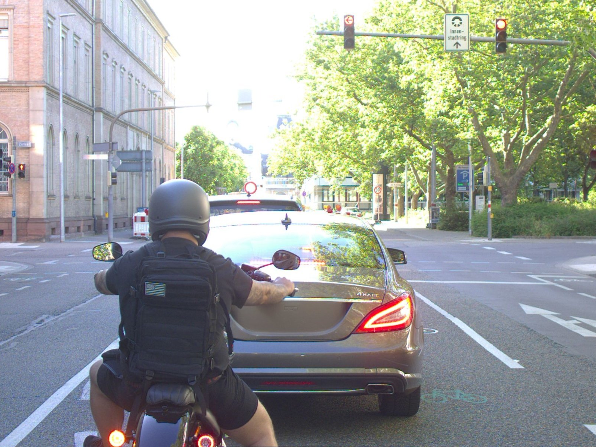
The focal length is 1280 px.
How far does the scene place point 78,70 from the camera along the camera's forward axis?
53825 millimetres

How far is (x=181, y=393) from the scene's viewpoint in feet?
16.2

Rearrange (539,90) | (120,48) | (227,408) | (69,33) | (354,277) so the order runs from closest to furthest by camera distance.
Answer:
(227,408) < (354,277) < (69,33) < (539,90) < (120,48)

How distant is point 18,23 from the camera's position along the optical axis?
159 feet

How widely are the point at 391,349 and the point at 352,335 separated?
255mm

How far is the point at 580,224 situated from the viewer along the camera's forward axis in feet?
173

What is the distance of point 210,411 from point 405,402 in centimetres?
399

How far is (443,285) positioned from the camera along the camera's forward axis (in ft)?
77.8

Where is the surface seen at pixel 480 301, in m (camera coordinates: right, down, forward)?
(2.86, 1.22, 20.04)

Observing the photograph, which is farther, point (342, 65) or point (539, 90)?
point (342, 65)

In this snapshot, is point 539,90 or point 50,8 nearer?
point 50,8

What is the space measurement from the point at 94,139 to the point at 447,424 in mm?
49822

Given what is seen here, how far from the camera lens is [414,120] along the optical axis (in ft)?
235

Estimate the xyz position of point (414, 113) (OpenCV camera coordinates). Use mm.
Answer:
(6587, -6220, 72351)

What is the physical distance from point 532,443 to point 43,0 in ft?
140

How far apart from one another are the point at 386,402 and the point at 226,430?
383 cm

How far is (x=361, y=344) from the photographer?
315 inches

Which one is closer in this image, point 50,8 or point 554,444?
point 554,444

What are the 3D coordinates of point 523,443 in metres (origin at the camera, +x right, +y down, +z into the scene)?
(1.44, 1.40, 8.19)

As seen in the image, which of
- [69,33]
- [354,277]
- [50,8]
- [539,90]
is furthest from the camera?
[539,90]

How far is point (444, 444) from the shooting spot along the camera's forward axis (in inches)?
321

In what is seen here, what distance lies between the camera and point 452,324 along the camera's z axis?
52.4 ft

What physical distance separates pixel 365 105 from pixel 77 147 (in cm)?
2703
